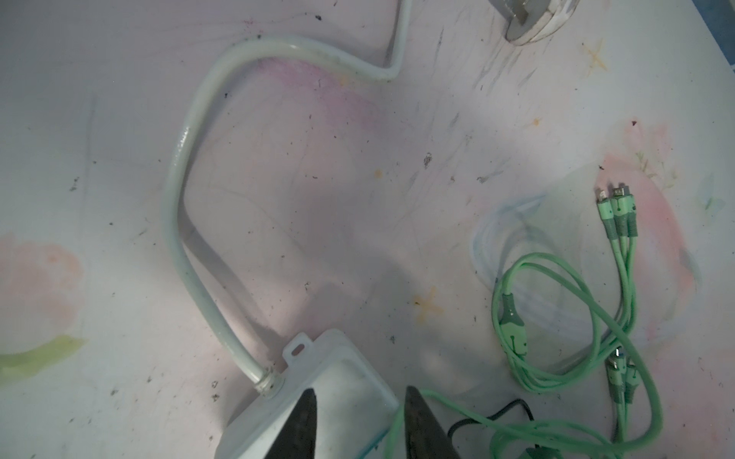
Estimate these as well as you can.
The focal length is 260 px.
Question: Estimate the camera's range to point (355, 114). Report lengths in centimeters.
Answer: 14.4 cm

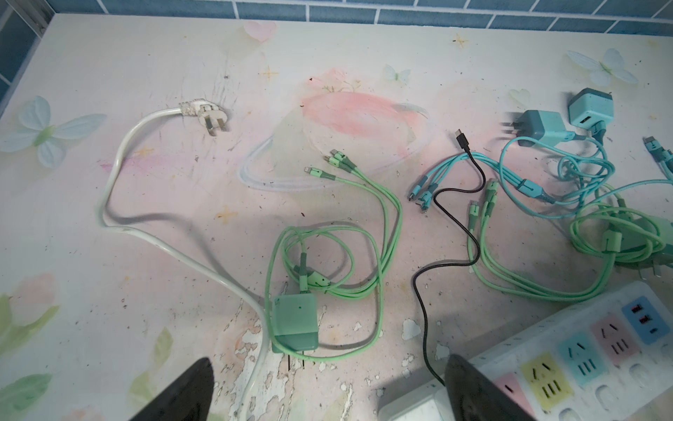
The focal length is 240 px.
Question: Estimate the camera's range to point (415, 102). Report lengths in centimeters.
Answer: 35.0 cm

